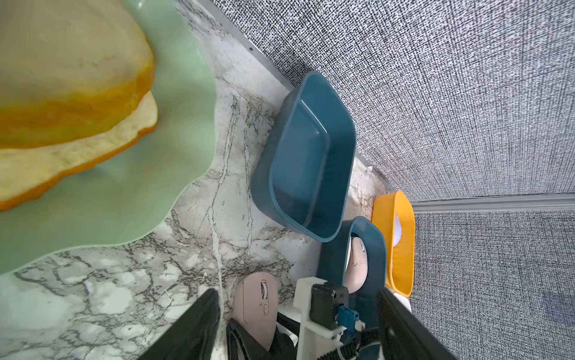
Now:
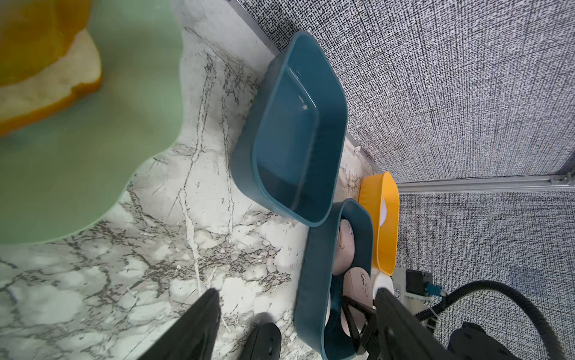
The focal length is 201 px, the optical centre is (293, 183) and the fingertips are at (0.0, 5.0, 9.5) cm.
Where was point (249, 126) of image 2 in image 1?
[267, 152]
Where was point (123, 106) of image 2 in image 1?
[171, 143]
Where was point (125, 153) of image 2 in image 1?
[173, 179]
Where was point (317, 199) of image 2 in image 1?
[328, 217]
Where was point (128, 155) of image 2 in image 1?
[174, 181]
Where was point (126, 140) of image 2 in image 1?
[173, 169]
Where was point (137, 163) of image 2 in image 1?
[181, 188]
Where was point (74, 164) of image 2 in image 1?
[135, 188]
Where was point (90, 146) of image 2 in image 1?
[147, 174]
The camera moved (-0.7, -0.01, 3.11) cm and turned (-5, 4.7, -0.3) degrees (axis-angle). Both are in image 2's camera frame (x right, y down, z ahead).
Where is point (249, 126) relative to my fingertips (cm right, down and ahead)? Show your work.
Same point in image 1: (267, 152)
Lens distortion: small
Without the rotation = (267, 152) rotated by (5, -4.7, 0.3) degrees = (250, 133)
Disparity in y = 133 - 126 = 7 px, too small to triangulate
Depth ≈ 23.4 cm
Right of the camera ≈ -5.0 cm
Down from the camera ≈ -6.2 cm
From the fingertips = (right, down, depth) - fingertips = (-5.0, -6.2, 23.4) - (0.0, 5.0, 9.5) = (-5.0, -11.2, 13.9) cm
Would the fingertips close on that exact spot? no
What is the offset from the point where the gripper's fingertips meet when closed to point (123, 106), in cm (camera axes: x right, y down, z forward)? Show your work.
Same point in image 1: (171, 143)
Lens distortion: small
Without the rotation = (171, 143) rotated by (5, -4.7, 0.3) degrees = (144, 121)
Disparity in x = 144 - 123 = 21 px
Pixels from centre = 144 - 293 = -149 px
Depth = (focal length * move right - pixels from centre * move ahead) / disparity = (201 * (-0.7) - (-149) * 3.11) / 21 = (-140.7 - (-463.39)) / 21 = 322.69 / 21 = 15.4 cm
Right of the camera ≈ -13.1 cm
Down from the camera ≈ -5.5 cm
From the fingertips = (right, down, depth) - fingertips = (-13.1, -5.5, 15.4) - (0.0, 5.0, 9.5) = (-13.1, -10.5, 5.9) cm
Would the fingertips close on that exact spot? no
